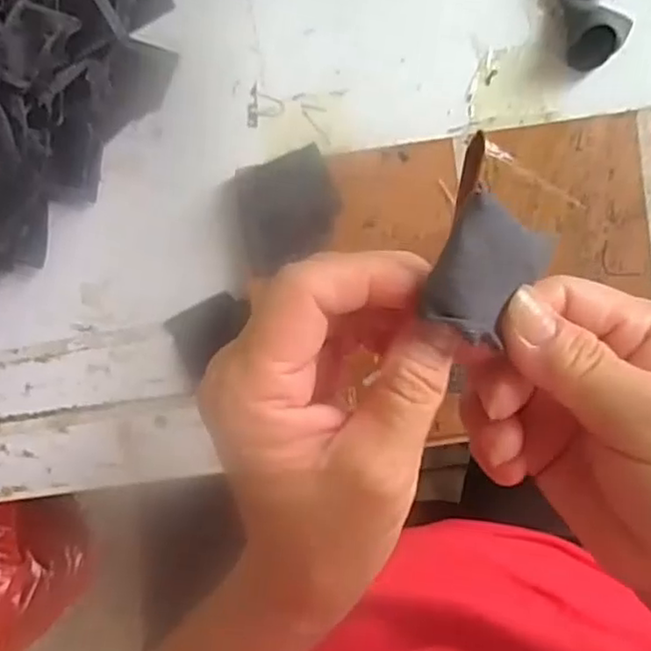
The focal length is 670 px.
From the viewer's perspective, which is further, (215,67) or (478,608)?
(215,67)

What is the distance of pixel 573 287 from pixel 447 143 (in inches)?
8.80

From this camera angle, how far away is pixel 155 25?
1.434ft

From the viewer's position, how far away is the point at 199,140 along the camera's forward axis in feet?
1.426

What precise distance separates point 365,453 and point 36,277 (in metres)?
0.333

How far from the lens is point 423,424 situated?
0.584 ft

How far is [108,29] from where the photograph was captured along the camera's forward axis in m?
0.425

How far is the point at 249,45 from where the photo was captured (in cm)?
43.6

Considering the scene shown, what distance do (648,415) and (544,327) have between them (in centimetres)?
3.7

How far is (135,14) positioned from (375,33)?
0.491 ft

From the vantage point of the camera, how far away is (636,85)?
0.405 m

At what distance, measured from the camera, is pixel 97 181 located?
43.5 cm

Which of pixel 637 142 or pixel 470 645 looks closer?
pixel 470 645

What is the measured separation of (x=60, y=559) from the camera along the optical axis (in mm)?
1132

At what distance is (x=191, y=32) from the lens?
0.440 meters

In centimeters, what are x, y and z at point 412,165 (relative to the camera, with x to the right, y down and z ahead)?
(5.3, -9.5, 40.4)

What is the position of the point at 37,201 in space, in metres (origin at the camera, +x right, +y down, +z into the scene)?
(-0.173, -0.074, 0.419)

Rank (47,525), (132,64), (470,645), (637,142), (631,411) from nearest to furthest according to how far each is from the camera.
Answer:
(631,411) → (470,645) → (637,142) → (132,64) → (47,525)

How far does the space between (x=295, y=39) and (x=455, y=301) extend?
318mm

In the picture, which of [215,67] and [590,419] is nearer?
[590,419]

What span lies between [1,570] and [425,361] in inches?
42.39

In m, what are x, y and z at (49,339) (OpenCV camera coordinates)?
(-0.176, 0.011, 0.438)

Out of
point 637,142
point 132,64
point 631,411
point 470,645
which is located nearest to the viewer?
point 631,411
